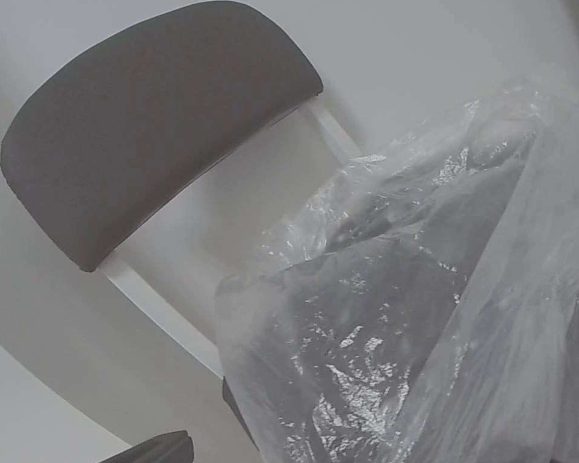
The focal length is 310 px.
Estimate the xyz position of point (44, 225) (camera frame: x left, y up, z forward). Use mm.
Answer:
(238, 14, 266)

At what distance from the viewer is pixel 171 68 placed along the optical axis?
33.8 cm

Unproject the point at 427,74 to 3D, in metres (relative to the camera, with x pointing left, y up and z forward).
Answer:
(-0.253, 0.310, 0.541)

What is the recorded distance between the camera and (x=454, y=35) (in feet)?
1.76

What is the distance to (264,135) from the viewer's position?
19.77 inches

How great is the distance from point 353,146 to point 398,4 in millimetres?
326

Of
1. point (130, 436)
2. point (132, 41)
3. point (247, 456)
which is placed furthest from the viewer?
point (247, 456)

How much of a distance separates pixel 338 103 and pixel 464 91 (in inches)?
11.07

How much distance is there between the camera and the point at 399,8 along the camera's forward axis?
1.671 ft

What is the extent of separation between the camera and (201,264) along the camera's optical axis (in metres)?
0.52

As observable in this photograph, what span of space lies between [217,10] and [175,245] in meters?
0.35

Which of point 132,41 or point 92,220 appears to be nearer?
point 92,220

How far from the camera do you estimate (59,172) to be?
27.3cm

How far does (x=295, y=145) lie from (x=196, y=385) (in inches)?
15.93

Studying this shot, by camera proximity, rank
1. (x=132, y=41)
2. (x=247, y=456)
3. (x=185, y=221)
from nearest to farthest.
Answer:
(x=132, y=41)
(x=247, y=456)
(x=185, y=221)

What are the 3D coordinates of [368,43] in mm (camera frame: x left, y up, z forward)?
(-129, 339, 510)

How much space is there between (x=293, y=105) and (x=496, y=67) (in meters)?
0.51

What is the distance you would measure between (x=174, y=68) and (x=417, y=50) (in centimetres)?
44.2

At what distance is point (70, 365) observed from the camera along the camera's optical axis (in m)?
0.26

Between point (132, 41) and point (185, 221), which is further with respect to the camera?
point (185, 221)

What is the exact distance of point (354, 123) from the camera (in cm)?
53.0

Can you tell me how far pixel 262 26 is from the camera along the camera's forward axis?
39.9 cm

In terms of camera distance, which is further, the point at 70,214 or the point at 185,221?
the point at 185,221
